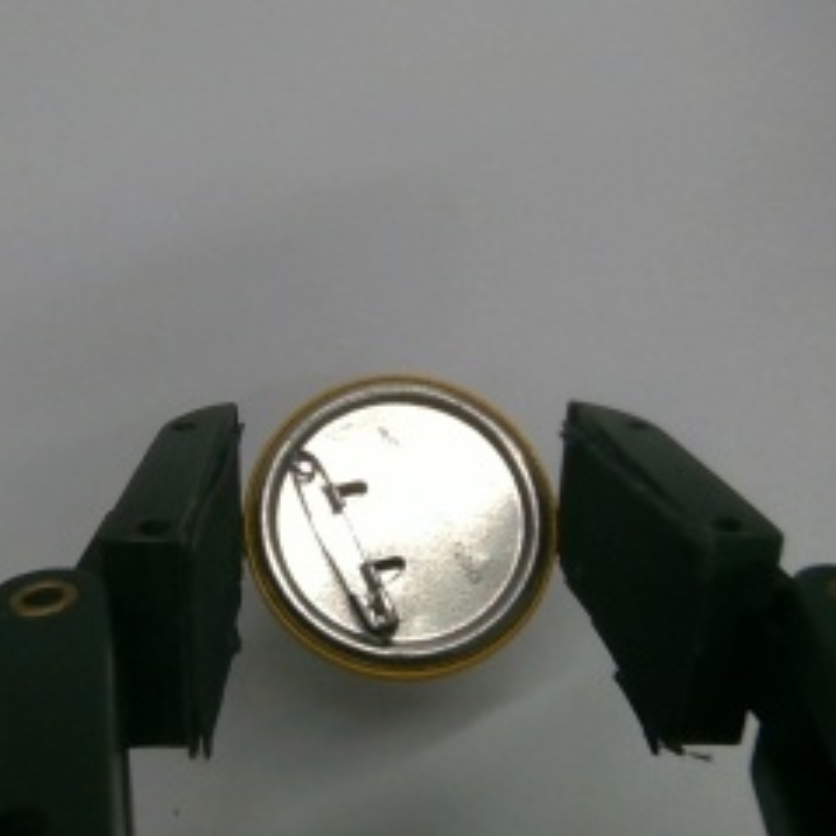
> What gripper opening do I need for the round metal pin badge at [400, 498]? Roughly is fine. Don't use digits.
four centimetres
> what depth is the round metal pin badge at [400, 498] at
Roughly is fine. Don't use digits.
nine centimetres
